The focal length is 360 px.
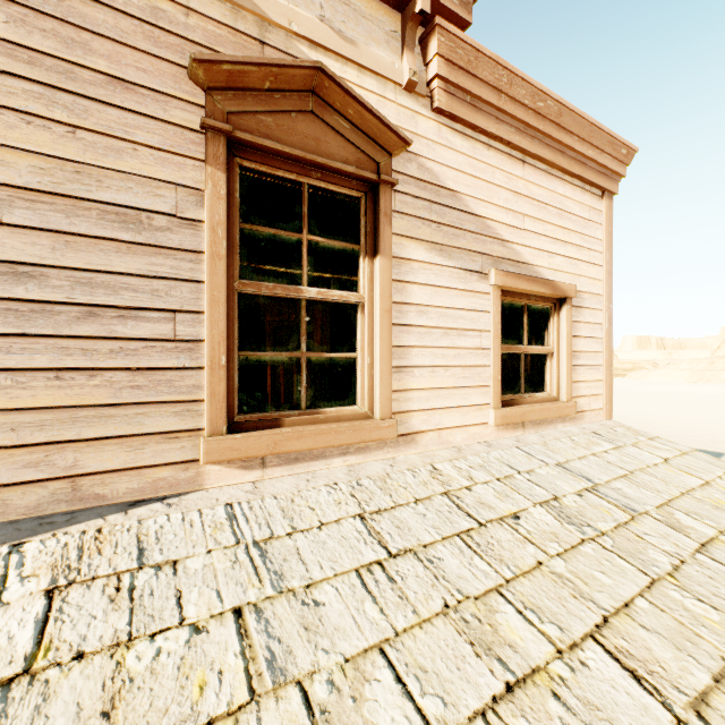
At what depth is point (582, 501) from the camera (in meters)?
2.38

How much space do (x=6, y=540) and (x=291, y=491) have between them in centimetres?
121

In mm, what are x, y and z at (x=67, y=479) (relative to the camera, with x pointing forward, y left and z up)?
(1682, 1369, -544)

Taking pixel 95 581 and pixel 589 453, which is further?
pixel 589 453

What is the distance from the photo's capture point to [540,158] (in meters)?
3.47

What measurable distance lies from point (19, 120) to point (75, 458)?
1.53m

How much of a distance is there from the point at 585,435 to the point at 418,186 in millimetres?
2854

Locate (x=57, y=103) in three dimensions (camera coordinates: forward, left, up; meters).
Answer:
(1.66, 1.40, 1.19)

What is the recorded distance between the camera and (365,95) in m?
2.52

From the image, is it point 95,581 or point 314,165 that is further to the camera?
point 314,165

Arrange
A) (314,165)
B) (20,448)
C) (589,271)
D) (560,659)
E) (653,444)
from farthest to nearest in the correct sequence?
1. (589,271)
2. (653,444)
3. (314,165)
4. (20,448)
5. (560,659)

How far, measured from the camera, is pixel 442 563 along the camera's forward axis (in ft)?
5.52

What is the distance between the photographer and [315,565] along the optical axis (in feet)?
5.16

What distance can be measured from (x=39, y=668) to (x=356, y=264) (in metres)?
2.54

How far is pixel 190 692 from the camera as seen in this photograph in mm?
1052

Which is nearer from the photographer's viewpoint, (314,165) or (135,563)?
(135,563)

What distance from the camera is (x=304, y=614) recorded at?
1344 mm

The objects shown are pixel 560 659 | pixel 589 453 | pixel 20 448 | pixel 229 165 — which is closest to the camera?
pixel 560 659

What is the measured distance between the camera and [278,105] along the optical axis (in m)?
2.17

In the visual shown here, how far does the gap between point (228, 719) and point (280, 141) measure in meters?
2.62

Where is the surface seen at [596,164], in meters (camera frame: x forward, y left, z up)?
(3.94, -2.54, 2.15)

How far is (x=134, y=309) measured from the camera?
5.96ft

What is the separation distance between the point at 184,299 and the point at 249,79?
1.30 metres
